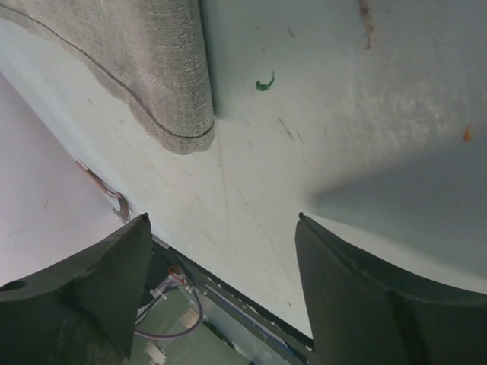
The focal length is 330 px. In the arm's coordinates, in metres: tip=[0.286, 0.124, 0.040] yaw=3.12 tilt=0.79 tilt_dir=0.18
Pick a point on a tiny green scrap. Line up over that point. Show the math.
Tiny green scrap: pixel (262, 87)
Going straight down, the gripper lands at: (266, 179)
Error right in the picture ≈ -0.009 m
Error up in the picture ≈ 0.055 m
Picture right, in the arm's axes = (cos(yaw), sin(yaw)) = (cos(3.12), sin(3.12)) = (-1.000, 0.022)
Picture up, in the arm's axes = (-sin(yaw), cos(yaw)) = (-0.022, -1.000)
Move = error right × picture right + error up × picture up = -0.009 × (-1.000, 0.022) + 0.055 × (-0.022, -1.000) = (0.008, -0.055) m
Goal = tip + move = (0.286, 0.124) + (0.008, -0.055) = (0.294, 0.069) m
Distance to move = √(0.008² + (-0.055)²) = 0.056 m
Already lined up (within 0.02 m)? 0.056 ≥ 0.02, so no
